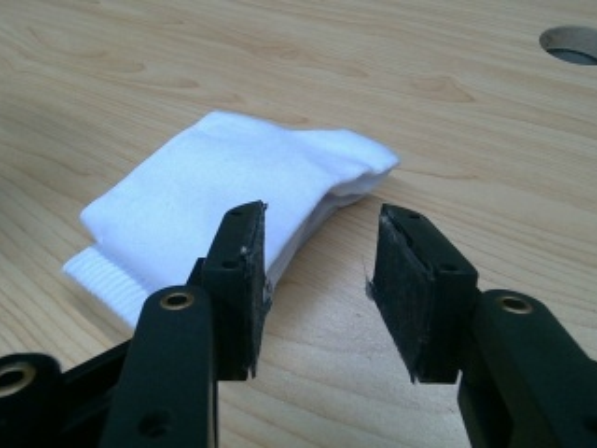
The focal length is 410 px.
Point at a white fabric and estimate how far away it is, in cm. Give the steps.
Pixel: (237, 161)
Endpoints: (108, 303), (323, 130)
Size in the image = sqrt((323 - 108)^2 + (303 - 130)^2) = 276 px
True size: about 11.3 cm
Distance = focal length * true size / size in the image = 410 * 11.3 / 276 = 16.8 cm
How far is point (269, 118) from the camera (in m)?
0.24
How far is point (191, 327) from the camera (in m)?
0.06
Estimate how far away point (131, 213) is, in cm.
16.3
